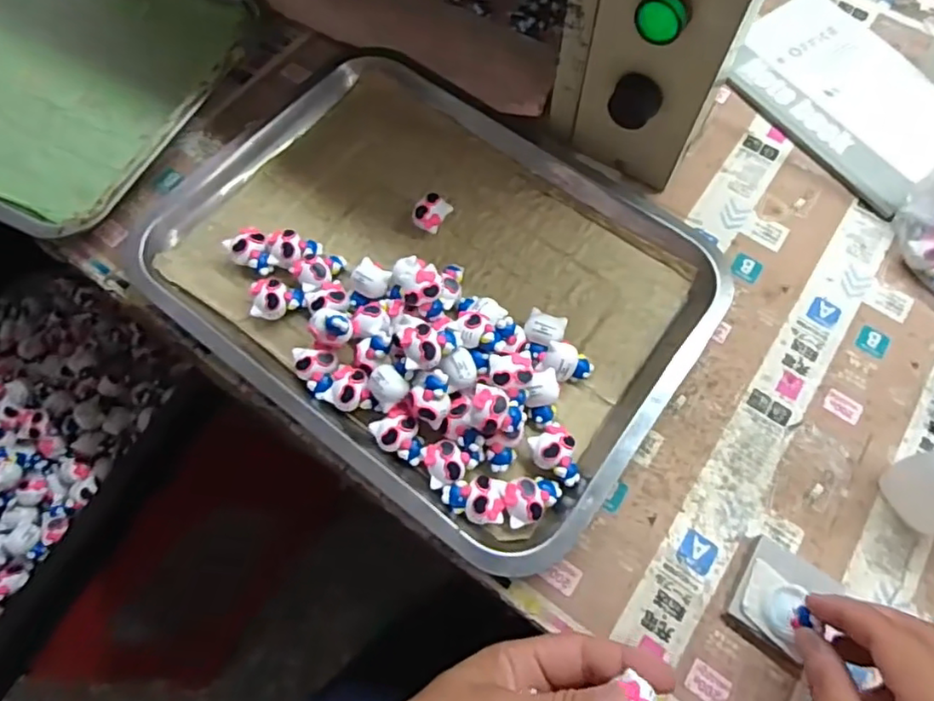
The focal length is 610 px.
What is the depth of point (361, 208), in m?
0.390
